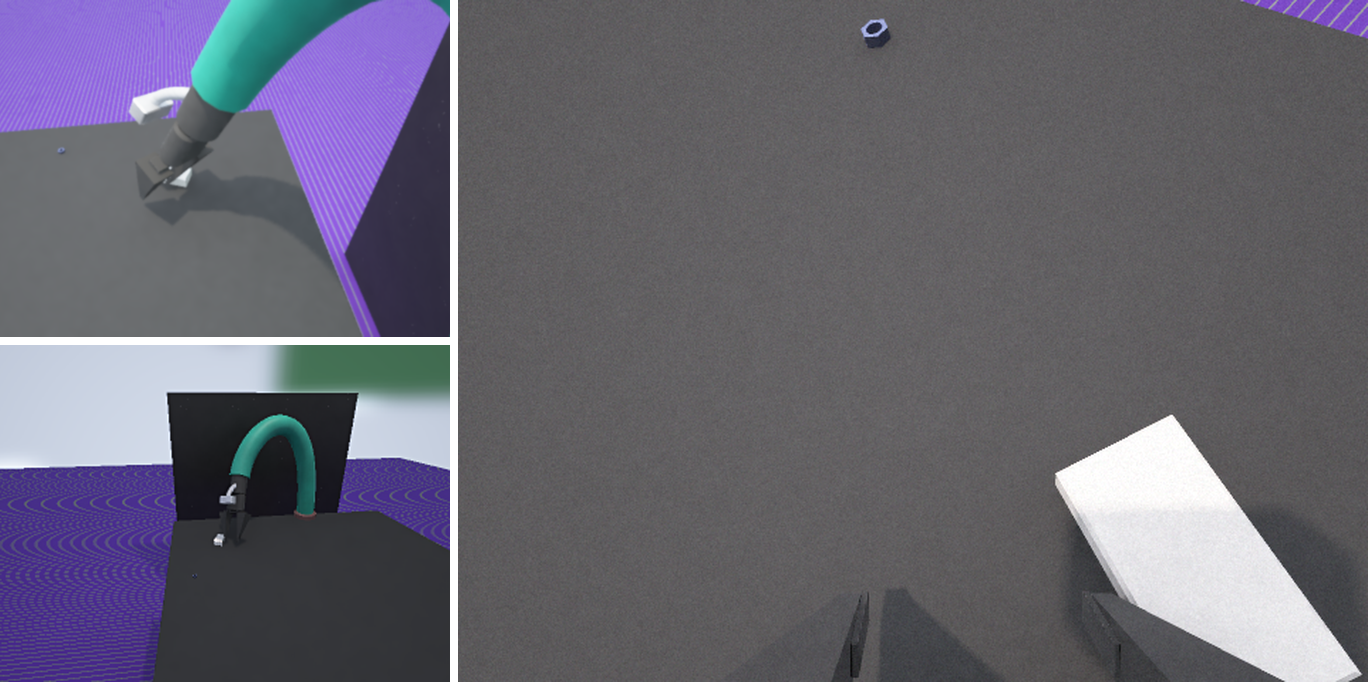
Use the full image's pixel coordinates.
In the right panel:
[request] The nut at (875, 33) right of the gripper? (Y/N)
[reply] N
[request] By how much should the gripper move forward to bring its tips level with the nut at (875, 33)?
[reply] about 0.110 m
